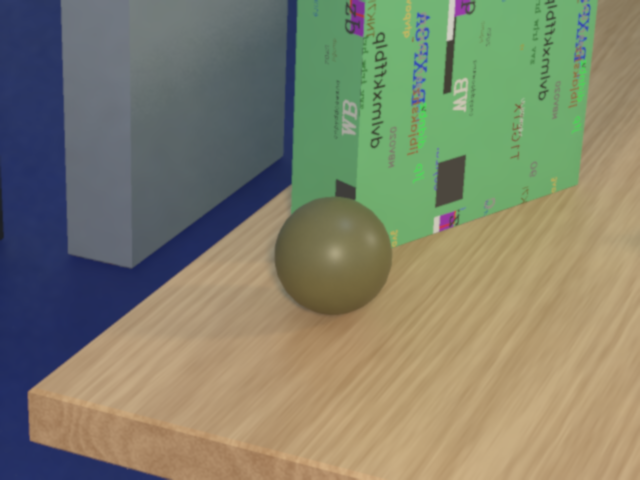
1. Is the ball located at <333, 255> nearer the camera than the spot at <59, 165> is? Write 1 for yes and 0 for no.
1
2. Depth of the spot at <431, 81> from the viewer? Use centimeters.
89.6 centimeters
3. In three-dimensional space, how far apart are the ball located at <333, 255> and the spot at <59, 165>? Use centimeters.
233.5 centimeters
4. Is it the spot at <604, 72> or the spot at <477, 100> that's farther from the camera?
the spot at <604, 72>
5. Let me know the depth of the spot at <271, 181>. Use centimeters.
304.5 centimeters
